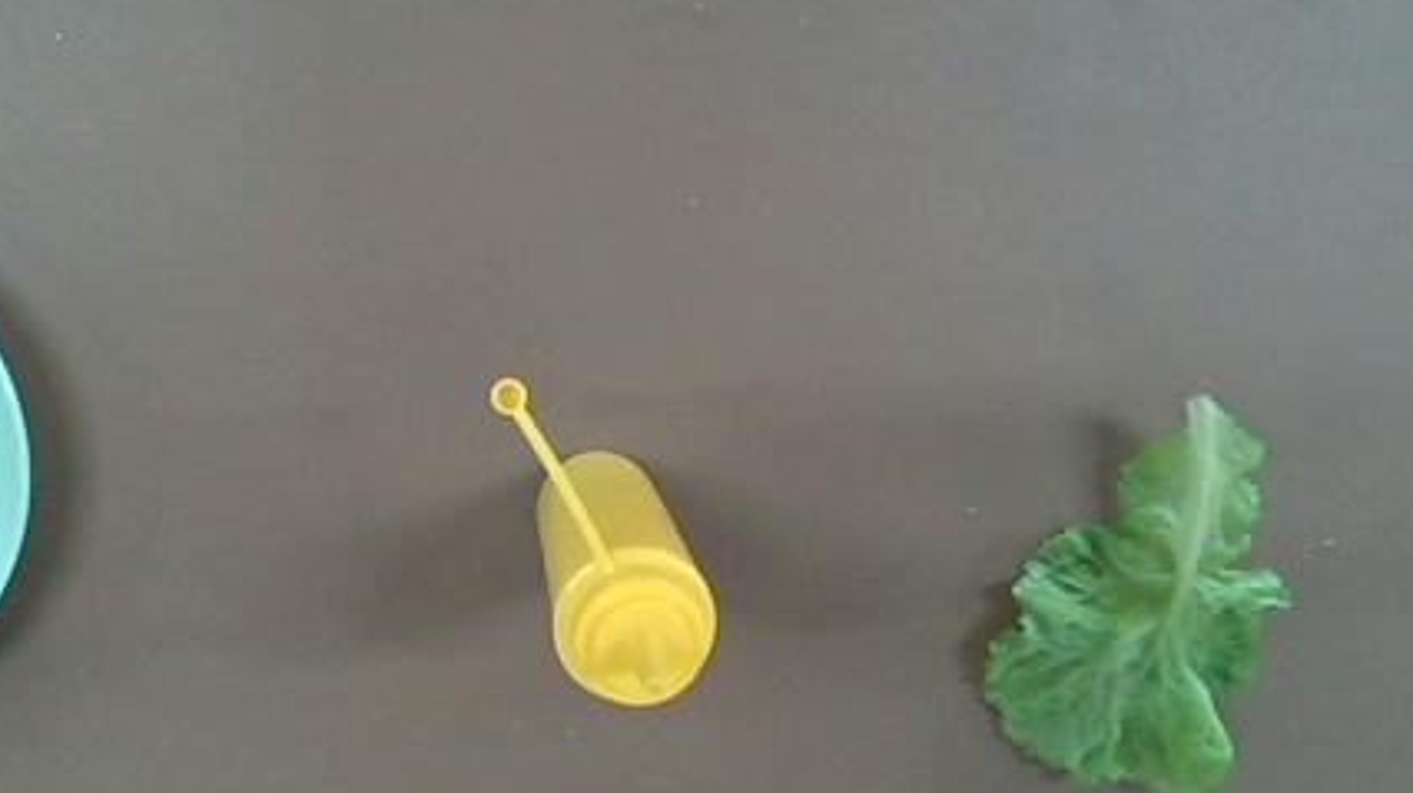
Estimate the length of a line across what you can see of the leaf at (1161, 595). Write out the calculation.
Real span ≈ 10.3 cm
Opposite edges: (1034, 551), (1263, 631)
Span in pixels = √((1263 - 1034)² + (631 - 551)²) = 243 px
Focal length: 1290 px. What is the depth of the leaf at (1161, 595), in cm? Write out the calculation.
Depth = focal length × real span / span in pixels = 1290 × 10.3 / 243 = 54.7 cm
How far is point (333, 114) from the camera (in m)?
0.48
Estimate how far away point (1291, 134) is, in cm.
50.5
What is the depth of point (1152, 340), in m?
0.51
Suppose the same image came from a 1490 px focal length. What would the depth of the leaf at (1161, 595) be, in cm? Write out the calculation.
Depth = focal length × real span / span in pixels = 1490 × 10.3 / 243 = 63.2 cm
